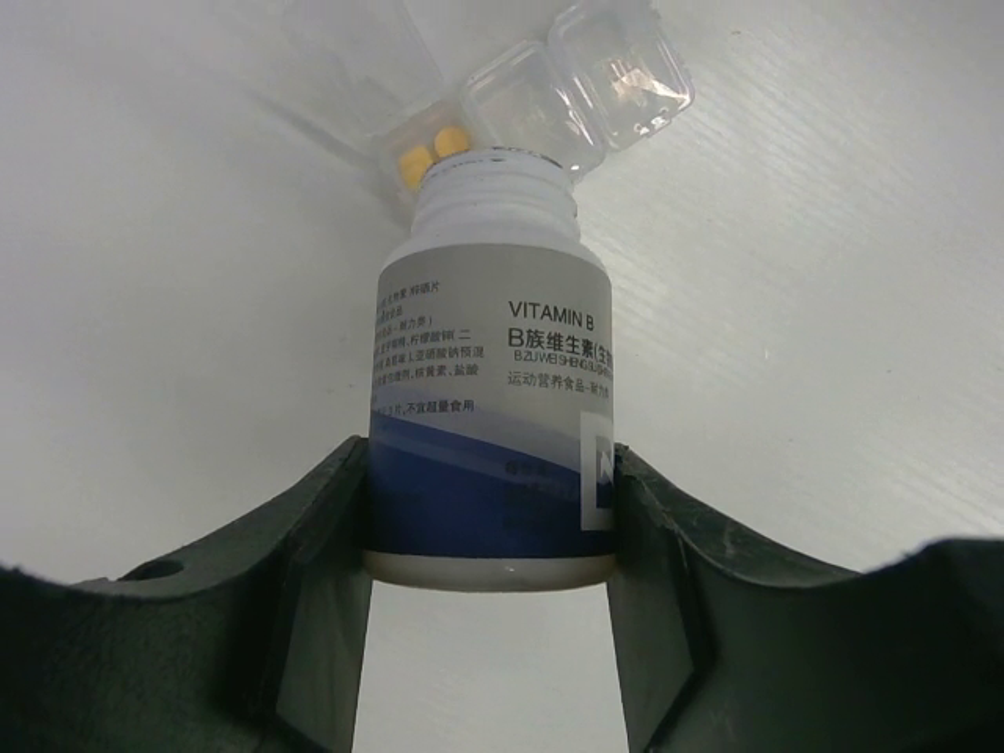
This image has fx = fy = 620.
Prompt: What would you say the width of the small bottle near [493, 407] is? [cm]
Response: roughly 4.6 cm

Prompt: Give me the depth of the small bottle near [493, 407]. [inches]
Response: It's roughly 4.2 in from the lens.

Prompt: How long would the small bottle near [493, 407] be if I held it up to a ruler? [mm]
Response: Probably 84 mm.

